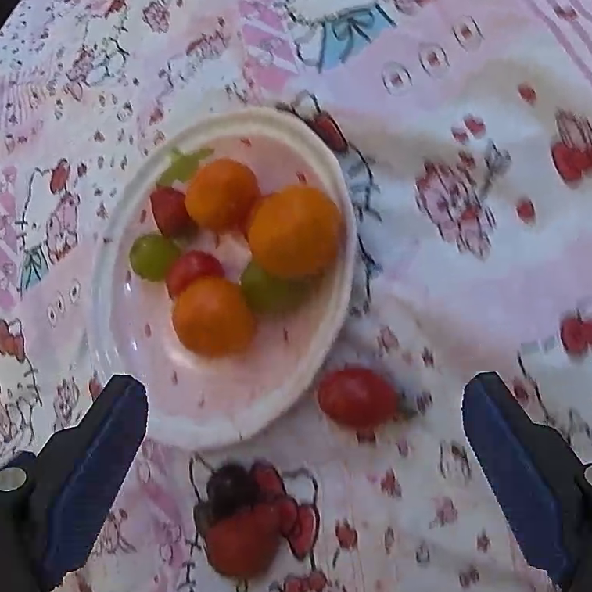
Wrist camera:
Q: The plate @ x=204, y=401: which way does the red tomato @ x=356, y=397 have to move to get there, right or left?
A: left
Q: Does the width of the red tomato @ x=356, y=397 exceed 0.77 inches? Return a boolean.
A: True
